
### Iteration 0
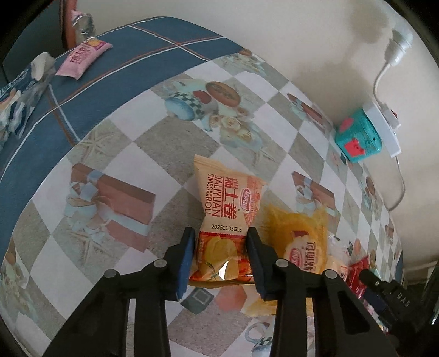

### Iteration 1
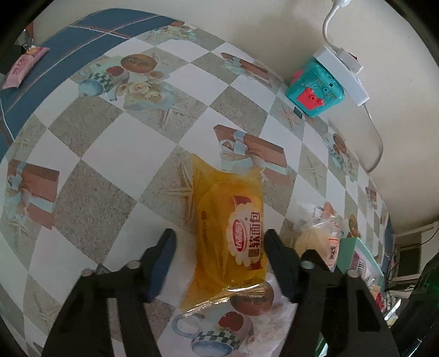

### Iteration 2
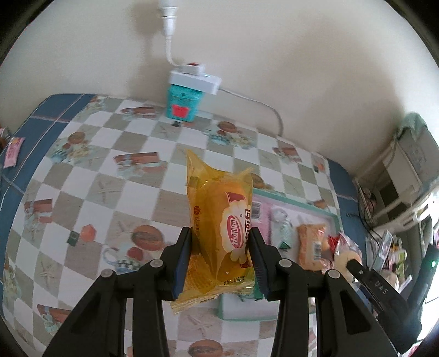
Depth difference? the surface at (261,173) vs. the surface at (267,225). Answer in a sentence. How much farther the surface at (261,173) is than the surface at (267,225) from the camera: 4.6 inches.
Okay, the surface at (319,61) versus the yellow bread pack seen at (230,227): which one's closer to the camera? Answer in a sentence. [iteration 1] Between the surface at (319,61) and the yellow bread pack seen at (230,227), the one that comes first in depth is the yellow bread pack seen at (230,227).
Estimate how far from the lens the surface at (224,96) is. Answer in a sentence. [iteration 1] The surface at (224,96) appears at a camera distance of 7.4 inches.
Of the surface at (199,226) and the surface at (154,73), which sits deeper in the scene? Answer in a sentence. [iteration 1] Of the two, the surface at (199,226) and the surface at (154,73), the farther is the surface at (154,73).
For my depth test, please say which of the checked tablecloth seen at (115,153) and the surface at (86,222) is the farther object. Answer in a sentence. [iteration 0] Measured from the camera, the farther of the checked tablecloth seen at (115,153) and the surface at (86,222) is the checked tablecloth seen at (115,153).
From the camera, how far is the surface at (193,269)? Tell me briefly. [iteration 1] The surface at (193,269) is at a depth of 4.9 inches.
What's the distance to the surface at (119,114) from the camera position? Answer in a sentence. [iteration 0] The surface at (119,114) has a depth from the camera of 5.8 inches.
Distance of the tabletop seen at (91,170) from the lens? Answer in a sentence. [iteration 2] The camera sees the tabletop seen at (91,170) at a depth of 10.2 inches.
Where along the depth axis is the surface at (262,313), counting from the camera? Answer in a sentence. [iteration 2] The z-distance from the camera to the surface at (262,313) is 8.7 inches.
